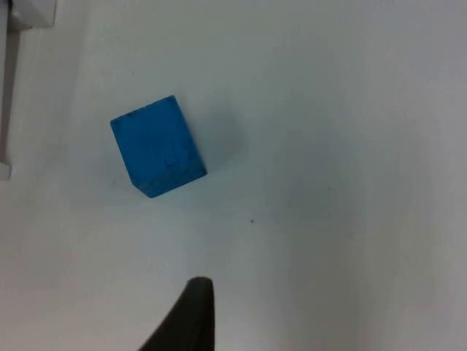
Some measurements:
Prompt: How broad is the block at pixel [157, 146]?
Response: 4.9 centimeters.

